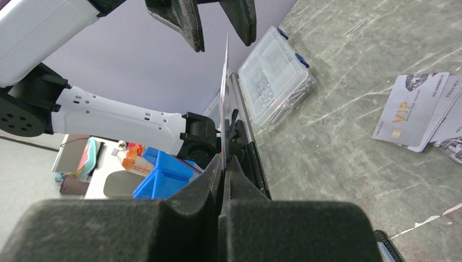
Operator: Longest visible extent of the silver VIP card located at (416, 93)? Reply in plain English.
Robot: I'd guess 8.5 cm.
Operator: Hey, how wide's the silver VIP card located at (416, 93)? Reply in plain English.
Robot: Approximately 5.3 cm.
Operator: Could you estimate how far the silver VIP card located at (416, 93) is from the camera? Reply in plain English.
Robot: The depth is 26.4 cm.
